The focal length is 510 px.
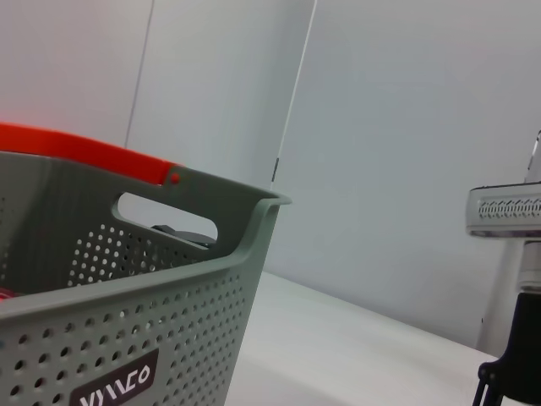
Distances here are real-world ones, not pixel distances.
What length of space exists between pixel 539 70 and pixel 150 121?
0.579 meters

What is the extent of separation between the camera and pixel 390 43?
0.850m

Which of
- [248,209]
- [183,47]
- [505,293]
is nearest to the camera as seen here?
[248,209]

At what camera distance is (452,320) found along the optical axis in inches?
32.66

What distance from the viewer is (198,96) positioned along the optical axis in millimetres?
671

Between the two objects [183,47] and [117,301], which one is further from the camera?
[183,47]

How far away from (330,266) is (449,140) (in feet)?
0.934

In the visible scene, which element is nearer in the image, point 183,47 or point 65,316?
point 65,316

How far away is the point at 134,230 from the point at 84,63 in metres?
0.169

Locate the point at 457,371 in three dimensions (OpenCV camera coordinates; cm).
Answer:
(24.8, 21.3, 67.1)

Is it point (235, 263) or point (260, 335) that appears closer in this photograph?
point (235, 263)

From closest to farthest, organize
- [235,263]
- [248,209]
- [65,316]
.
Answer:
[65,316] < [235,263] < [248,209]

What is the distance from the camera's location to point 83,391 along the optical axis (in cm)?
22.4

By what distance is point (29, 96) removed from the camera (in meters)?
0.452

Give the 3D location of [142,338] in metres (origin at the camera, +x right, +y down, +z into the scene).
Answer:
(-0.060, 0.064, 0.252)

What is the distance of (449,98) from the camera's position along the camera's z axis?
82.1cm

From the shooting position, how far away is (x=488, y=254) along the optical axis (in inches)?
31.81

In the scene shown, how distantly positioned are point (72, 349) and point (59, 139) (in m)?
0.309

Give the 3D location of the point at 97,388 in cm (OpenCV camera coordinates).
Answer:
(-7.4, 8.1, 23.1)

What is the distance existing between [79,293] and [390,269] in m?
0.722

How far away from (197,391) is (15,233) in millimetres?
242

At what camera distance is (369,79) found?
86.4 cm

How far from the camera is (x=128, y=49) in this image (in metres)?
0.540
